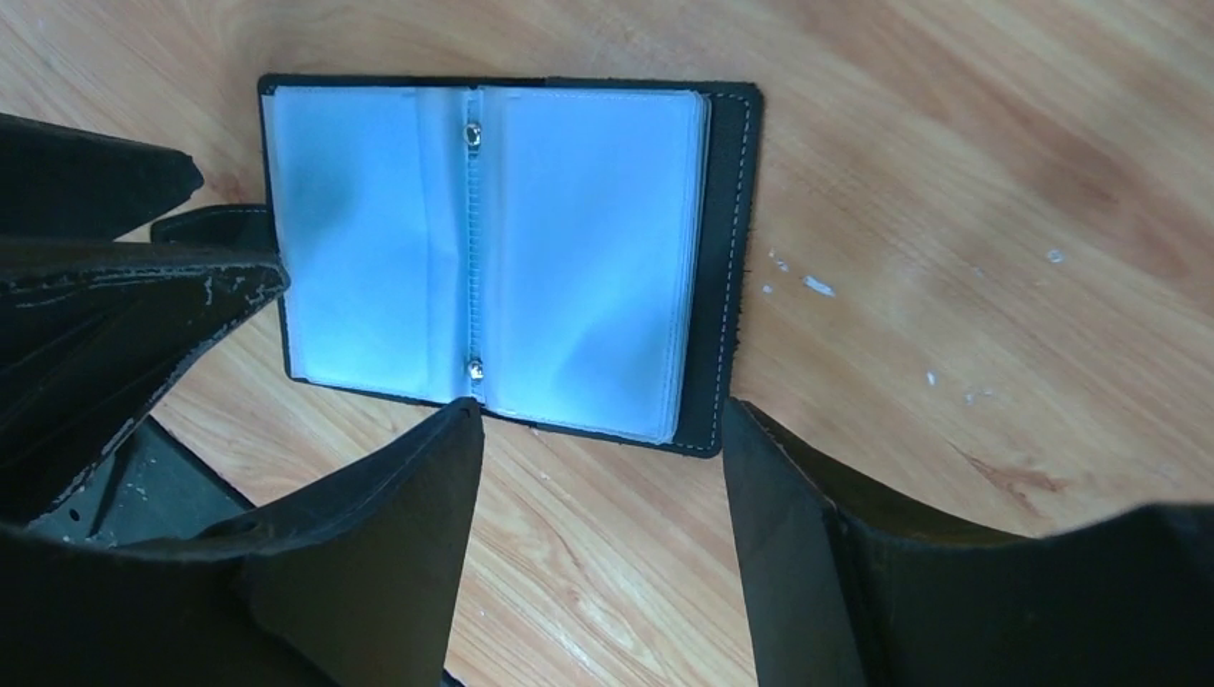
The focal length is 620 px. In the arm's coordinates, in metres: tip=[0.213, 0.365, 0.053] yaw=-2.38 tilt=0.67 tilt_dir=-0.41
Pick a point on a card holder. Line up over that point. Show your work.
Card holder: at (570, 246)
Where the gripper would land: (613, 375)
Offset right in the image ≈ -0.012 m
Offset up in the image ≈ 0.036 m
Image right, in the arm's axes = (cos(yaw), sin(yaw)) = (cos(-2.38), sin(-2.38)) = (-0.724, -0.690)
Image up, in the arm's axes = (-sin(yaw), cos(yaw)) = (0.690, -0.724)
Move = offset right * image right + offset up * image up = -0.012 * (-0.724, -0.690) + 0.036 * (0.690, -0.724) = (0.034, -0.018) m
New position = tip + move = (0.213, 0.365) + (0.034, -0.018) = (0.247, 0.347) m
Length of the move = sqrt(0.034^2 + (-0.018)^2) = 0.038 m
Lined up to begin with (within 0.02 m)? 0.038 >= 0.02, so no
